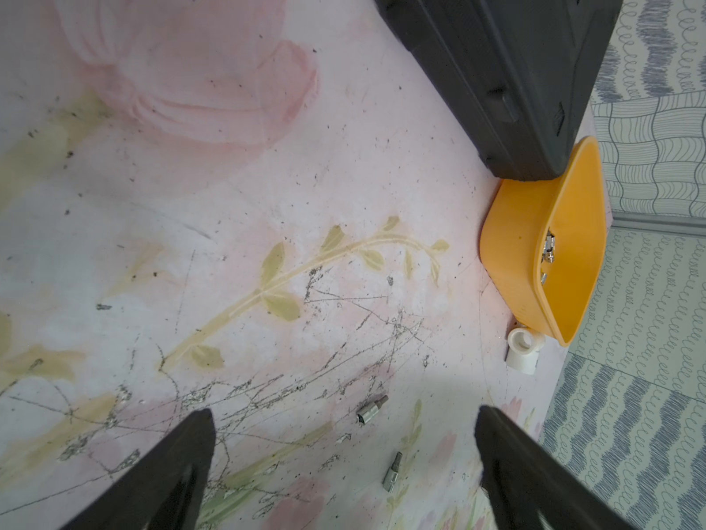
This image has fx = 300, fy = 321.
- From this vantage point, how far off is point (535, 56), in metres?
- It's about 0.196 metres away.
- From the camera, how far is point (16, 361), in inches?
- Its depth is about 4.4 inches.
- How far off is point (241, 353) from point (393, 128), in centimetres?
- I'd say 17.5 centimetres.
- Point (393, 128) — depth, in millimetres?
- Roughly 215 millimetres from the viewpoint.
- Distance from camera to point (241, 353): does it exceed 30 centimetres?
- no
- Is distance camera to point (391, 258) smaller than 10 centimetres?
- no
